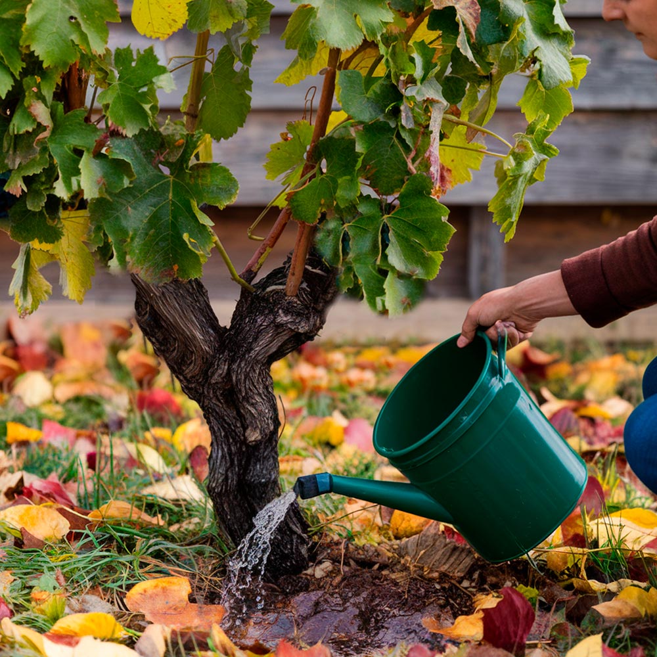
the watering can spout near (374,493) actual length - 0.2m
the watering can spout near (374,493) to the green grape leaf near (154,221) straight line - 0.4m
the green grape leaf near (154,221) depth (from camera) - 1.3m
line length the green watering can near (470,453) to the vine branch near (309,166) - 0.4m
